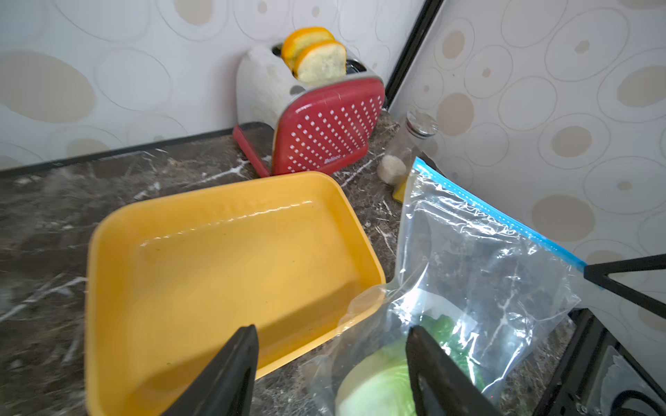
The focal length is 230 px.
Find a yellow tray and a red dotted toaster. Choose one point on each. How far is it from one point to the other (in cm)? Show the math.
Yellow tray: at (206, 262), depth: about 36.6 cm
Red dotted toaster: at (306, 126), depth: about 36.8 cm
Offset across the image: about 25.4 cm
Depth offset = 36.8 - 36.6 = 0.2 cm
Distance = sqrt(offset across the image^2 + depth offset^2) = sqrt(25.4^2 + 0.2^2) = 25.4 cm
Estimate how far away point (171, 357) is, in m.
0.298
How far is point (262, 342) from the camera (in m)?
0.331
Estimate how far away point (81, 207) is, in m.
0.364
